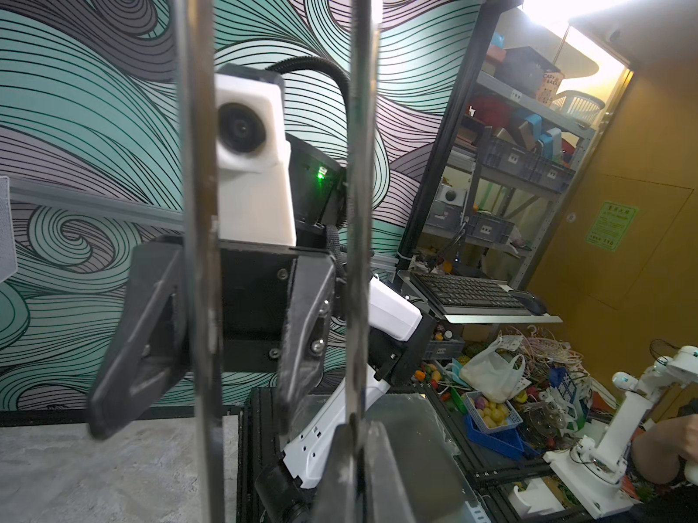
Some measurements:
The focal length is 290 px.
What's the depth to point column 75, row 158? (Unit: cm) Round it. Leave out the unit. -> 49
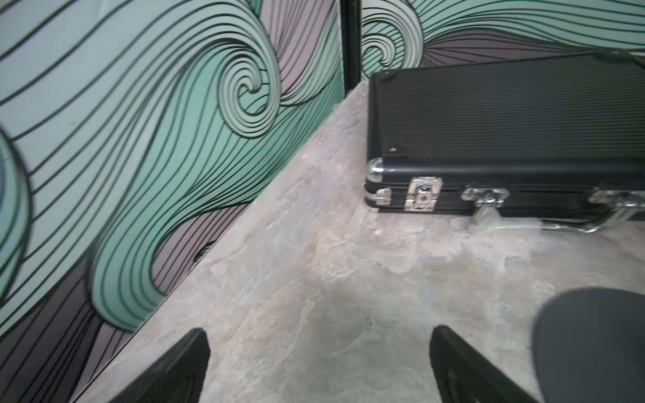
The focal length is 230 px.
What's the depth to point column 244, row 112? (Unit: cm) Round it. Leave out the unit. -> 29
